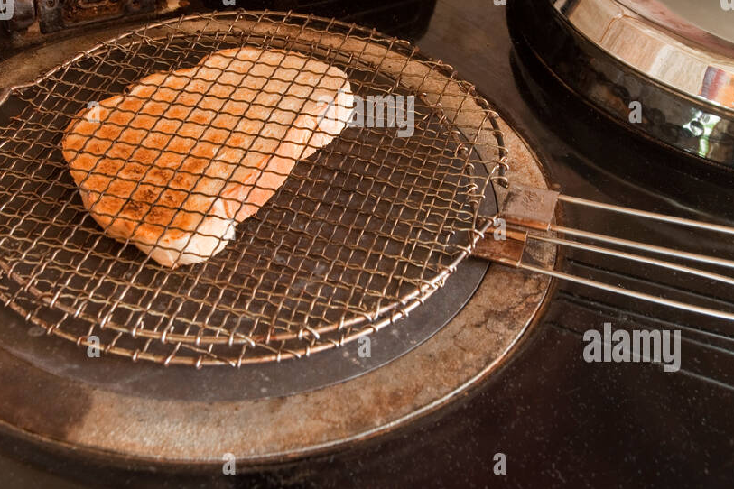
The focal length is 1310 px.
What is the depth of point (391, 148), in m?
0.694
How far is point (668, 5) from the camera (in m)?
0.740
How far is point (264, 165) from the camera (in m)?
0.660
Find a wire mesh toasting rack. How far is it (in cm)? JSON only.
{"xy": [311, 223], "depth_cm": 65.4}
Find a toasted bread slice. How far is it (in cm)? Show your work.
Location: (202, 147)
Edges: (85, 206), (346, 77)
Span in pixels = √((346 − 85)² + (206 − 77)²) = 291 px
True span ≈ 15.0 cm
Distance = focal length × true span ÷ span in pixels = 1310 × 15.0 ÷ 291 = 67.5 cm
